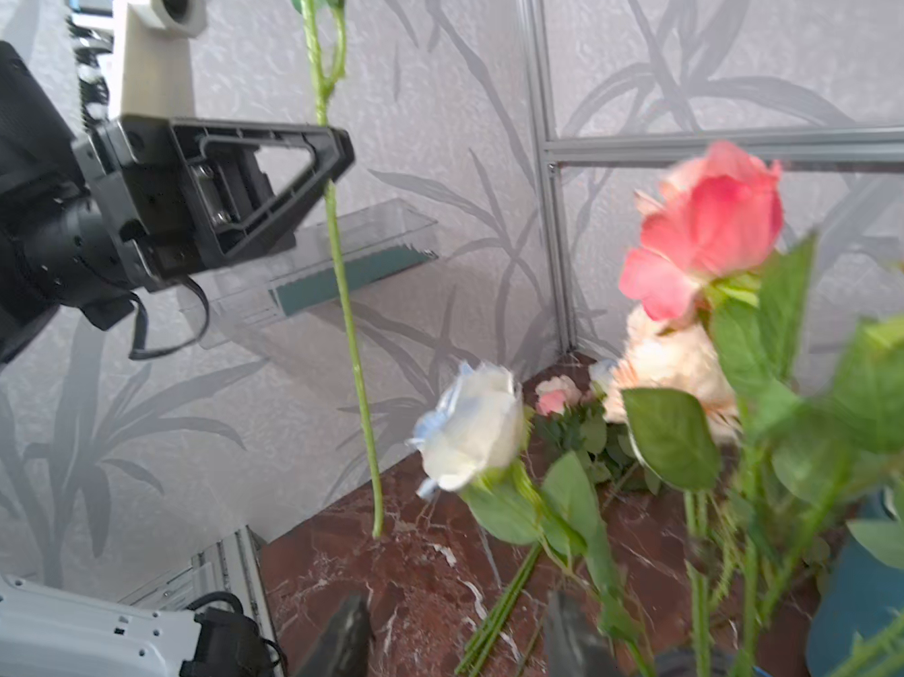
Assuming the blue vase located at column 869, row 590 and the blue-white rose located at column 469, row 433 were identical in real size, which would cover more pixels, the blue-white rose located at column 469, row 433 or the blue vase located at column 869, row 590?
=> The blue-white rose.
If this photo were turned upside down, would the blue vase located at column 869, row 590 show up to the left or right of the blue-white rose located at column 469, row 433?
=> Left.
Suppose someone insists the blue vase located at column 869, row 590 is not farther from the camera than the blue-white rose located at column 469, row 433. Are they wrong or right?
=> Wrong.
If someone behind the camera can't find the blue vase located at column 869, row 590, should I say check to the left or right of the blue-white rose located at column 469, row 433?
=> Right.
